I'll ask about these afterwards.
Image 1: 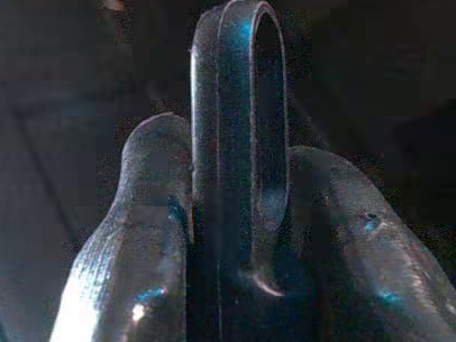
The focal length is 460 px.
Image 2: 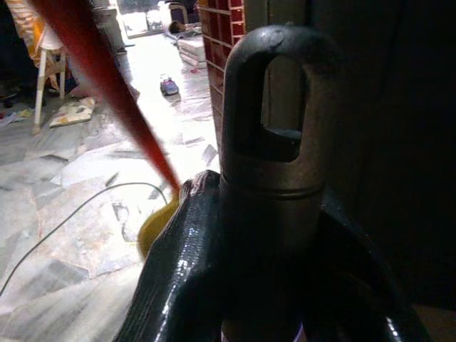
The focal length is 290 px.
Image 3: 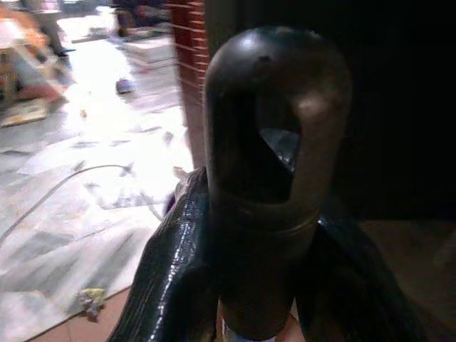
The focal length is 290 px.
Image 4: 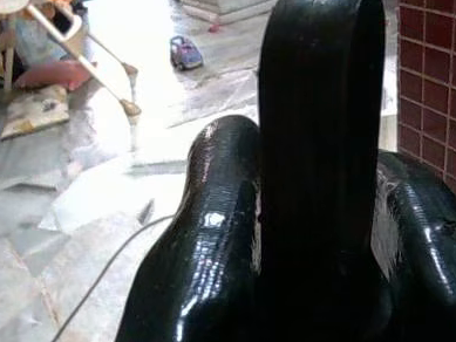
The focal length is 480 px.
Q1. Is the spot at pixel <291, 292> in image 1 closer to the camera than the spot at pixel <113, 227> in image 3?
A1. yes

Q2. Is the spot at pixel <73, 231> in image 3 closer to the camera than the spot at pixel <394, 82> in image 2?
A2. no

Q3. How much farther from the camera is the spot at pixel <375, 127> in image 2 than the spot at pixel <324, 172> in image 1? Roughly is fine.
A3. 443 mm

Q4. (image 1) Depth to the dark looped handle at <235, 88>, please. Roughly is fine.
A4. 69 mm

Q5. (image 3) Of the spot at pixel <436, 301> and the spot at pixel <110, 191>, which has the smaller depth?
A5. the spot at pixel <436, 301>

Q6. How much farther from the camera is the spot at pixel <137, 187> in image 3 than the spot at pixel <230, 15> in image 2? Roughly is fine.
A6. 900 mm

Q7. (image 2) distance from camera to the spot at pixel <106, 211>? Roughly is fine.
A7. 1207 mm

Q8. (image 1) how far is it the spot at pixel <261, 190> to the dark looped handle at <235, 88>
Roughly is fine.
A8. 16 mm

